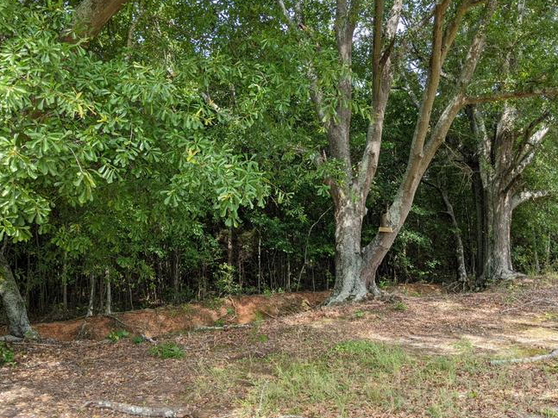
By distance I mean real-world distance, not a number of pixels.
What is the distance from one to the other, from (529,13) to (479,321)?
6.15m

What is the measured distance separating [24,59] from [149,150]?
3.14 feet

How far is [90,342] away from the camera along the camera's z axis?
6359 mm

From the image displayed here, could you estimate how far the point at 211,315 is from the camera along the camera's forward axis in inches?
346

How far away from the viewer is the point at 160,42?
17.7ft

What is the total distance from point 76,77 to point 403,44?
649 centimetres

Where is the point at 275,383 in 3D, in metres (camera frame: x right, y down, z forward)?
(-0.03, 1.44, 3.61)

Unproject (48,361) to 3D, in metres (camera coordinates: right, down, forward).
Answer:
(-2.64, 1.75, 5.04)

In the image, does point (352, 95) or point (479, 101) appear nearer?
point (479, 101)

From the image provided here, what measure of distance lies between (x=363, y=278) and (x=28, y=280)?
20.9 feet

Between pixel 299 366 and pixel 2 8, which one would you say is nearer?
pixel 2 8

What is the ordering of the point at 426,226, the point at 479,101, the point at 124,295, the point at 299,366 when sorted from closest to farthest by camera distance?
the point at 299,366 → the point at 479,101 → the point at 124,295 → the point at 426,226

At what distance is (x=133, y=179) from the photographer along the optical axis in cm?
435

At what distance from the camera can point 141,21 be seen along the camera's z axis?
5704 mm

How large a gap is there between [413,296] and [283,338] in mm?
4827

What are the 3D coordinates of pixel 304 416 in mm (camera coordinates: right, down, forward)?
(166, 1380, 2902)

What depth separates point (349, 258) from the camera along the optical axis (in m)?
8.01

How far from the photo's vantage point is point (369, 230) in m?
12.4

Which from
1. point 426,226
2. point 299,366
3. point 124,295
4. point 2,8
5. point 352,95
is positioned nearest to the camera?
point 2,8

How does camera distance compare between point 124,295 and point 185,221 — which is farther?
point 124,295

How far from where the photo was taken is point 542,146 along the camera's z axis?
35.6ft

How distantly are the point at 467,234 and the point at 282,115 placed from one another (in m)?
11.5

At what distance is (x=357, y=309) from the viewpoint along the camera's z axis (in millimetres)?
7082
